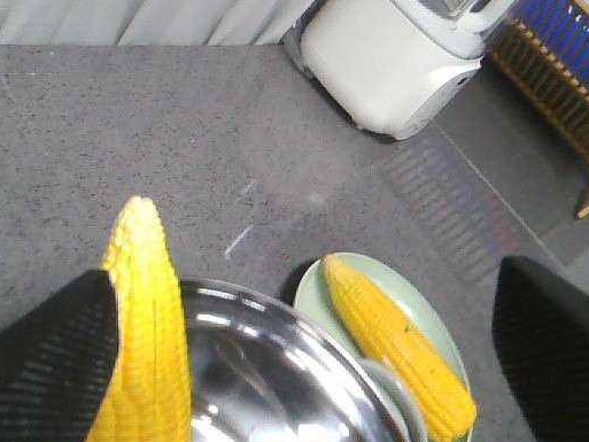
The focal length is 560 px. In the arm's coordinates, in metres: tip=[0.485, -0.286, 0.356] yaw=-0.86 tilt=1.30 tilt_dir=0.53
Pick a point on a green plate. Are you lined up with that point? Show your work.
Green plate: pixel (311, 296)
Where the gripper would land if lowered straight down: below the image
Gap right in the image ~ 0.180 m
Gap up in the image ~ 0.225 m
Image right, in the arm's axes = (cos(yaw), sin(yaw)) = (cos(-0.86), sin(-0.86)) = (0.652, -0.758)
Image up, in the arm's axes = (-sin(yaw), cos(yaw)) = (0.758, 0.652)
Move = gap right * image right + gap up * image up = 0.180 * (0.652, -0.758) + 0.225 * (0.758, 0.652) = (0.288, 0.010) m
Goal = tip + move = (0.485, -0.286) + (0.288, 0.010) = (0.773, -0.276) m
Length of the move = sqrt(0.288**2 + 0.010**2) = 0.288 m
Lined up (within 0.02 m)? 0.288 >= 0.02, so no
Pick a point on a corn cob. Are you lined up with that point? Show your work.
Corn cob: pixel (385, 334)
Where the gripper would land if lowered straight down: below the image
Gap right in the image ~ 0.234 m
Gap up in the image ~ 0.193 m
Image right, in the arm's axes = (cos(yaw), sin(yaw)) = (cos(-0.86), sin(-0.86)) = (0.652, -0.758)
Image up, in the arm's axes = (-sin(yaw), cos(yaw)) = (0.758, 0.652)
Move = gap right * image right + gap up * image up = 0.234 * (0.652, -0.758) + 0.193 * (0.758, 0.652) = (0.299, -0.052) m
Goal = tip + move = (0.485, -0.286) + (0.299, -0.052) = (0.784, -0.338) m
Length of the move = sqrt(0.299**2 + (-0.052)**2) = 0.303 m
Lined up (within 0.02 m)? 0.303 >= 0.02, so no
